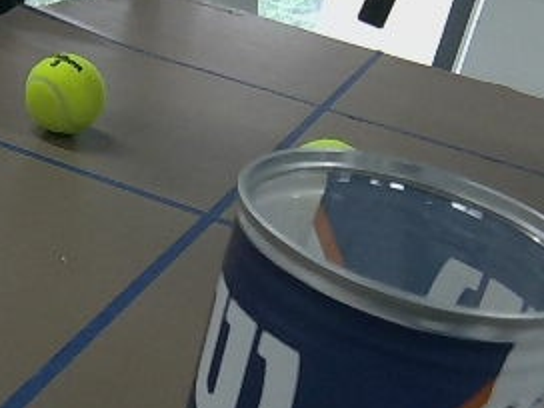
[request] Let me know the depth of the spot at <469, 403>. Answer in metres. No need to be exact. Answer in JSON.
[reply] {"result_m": 0.17}
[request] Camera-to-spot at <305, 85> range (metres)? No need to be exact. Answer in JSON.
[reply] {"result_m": 1.15}
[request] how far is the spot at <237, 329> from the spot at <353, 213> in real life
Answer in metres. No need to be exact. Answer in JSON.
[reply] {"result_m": 0.05}
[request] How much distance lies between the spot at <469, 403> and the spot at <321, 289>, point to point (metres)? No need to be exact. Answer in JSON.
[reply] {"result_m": 0.03}
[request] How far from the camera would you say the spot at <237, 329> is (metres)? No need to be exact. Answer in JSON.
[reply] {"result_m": 0.19}
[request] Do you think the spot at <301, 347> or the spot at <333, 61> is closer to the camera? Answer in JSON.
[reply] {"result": "spot at <301, 347>"}
